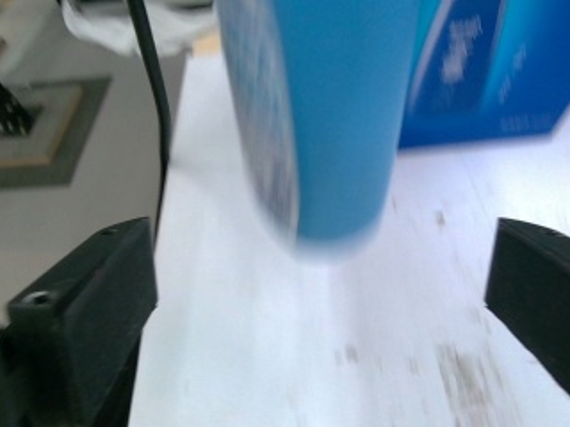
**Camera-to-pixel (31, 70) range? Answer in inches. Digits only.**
67.9

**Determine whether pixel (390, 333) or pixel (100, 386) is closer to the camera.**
pixel (100, 386)

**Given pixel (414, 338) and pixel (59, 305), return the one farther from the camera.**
pixel (414, 338)

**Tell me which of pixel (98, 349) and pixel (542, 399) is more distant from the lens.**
pixel (542, 399)

